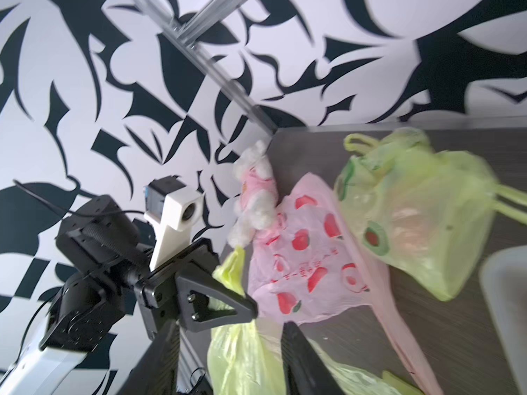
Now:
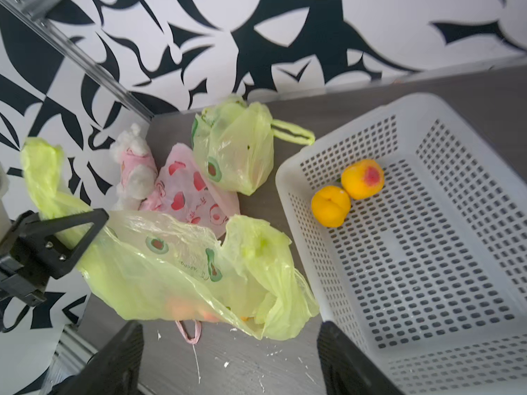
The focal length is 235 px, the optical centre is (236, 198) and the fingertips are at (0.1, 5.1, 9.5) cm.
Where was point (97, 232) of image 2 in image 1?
[236, 322]
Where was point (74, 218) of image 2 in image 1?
[226, 295]
